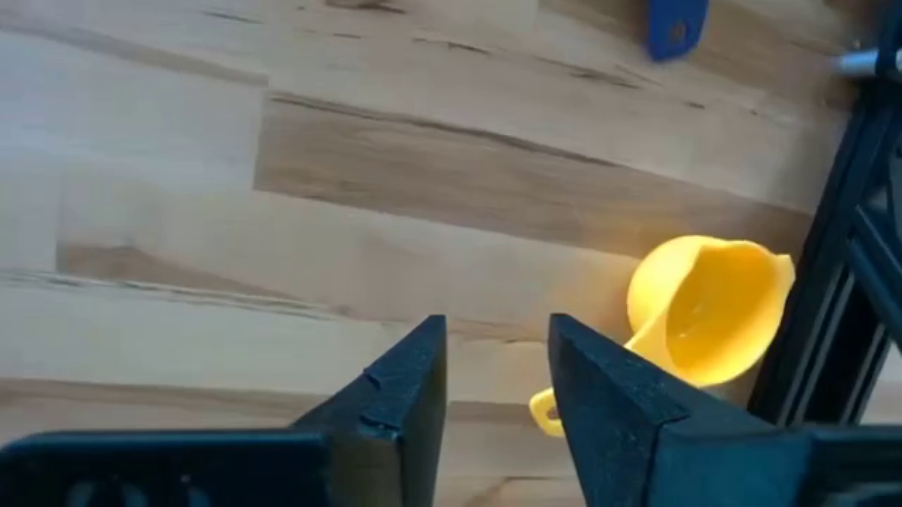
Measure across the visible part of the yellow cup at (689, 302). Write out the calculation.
Actual size ≈ 7.7 cm
Endpoints: (630, 283), (776, 331)
Size in the image = sqrt((776 - 630)^2 + (331 - 283)^2) = 154 px
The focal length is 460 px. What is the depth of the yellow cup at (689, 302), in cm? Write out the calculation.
Depth = focal length * actual size / size in the image = 460 * 7.7 / 154 = 23.0 cm
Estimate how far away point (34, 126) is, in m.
0.158
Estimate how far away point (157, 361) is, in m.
0.188
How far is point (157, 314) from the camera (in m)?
0.184
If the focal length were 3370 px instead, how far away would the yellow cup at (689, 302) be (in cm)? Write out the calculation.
Depth = focal length * actual size / size in the image = 3370 * 7.7 / 154 = 168.5 cm
